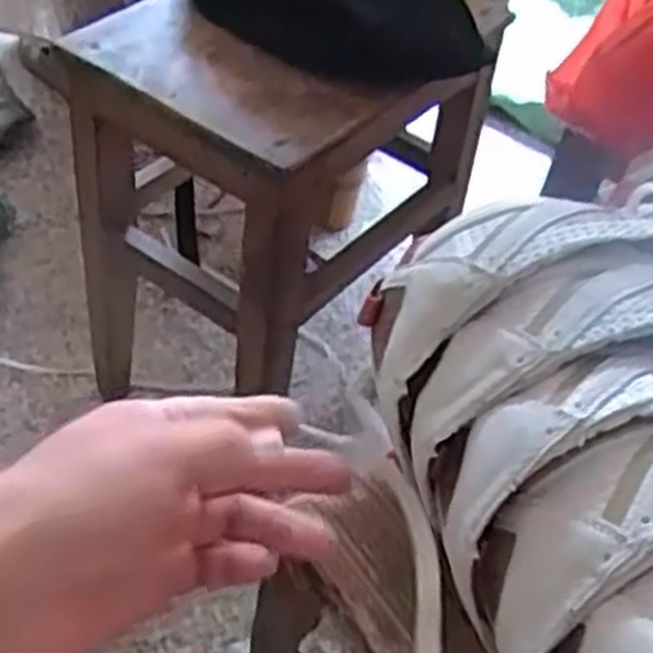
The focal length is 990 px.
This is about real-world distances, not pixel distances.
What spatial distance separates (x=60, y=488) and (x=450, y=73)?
0.517 m

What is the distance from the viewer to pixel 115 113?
741mm

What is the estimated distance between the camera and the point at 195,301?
32.07 inches

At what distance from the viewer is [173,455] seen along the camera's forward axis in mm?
327

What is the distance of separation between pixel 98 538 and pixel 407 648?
0.145m

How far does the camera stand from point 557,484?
1.067 ft

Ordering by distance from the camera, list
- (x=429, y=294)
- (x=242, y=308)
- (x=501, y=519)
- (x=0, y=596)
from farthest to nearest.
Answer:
(x=242, y=308), (x=429, y=294), (x=501, y=519), (x=0, y=596)

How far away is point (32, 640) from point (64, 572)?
1.13 inches

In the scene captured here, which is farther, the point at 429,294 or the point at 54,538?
the point at 429,294

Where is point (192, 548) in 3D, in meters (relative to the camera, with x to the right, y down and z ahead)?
(-0.052, 0.086, 0.385)

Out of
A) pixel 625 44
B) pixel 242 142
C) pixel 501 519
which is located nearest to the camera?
pixel 501 519

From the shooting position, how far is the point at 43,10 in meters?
1.393

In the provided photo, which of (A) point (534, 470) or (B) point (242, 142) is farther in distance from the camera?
(B) point (242, 142)

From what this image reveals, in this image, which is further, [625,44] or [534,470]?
[625,44]

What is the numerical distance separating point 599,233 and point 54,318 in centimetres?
85.4

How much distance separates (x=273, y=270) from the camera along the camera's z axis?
740 mm

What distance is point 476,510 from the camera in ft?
1.088

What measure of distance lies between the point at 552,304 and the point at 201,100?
43.5cm

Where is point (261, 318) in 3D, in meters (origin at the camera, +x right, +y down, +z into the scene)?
(-0.051, -0.006, 0.773)

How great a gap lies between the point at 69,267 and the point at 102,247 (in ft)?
1.107

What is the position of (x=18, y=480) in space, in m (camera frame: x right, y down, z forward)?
(-0.096, 0.048, 0.307)

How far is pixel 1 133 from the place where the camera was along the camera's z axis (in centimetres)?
130.2

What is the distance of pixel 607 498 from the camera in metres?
0.309
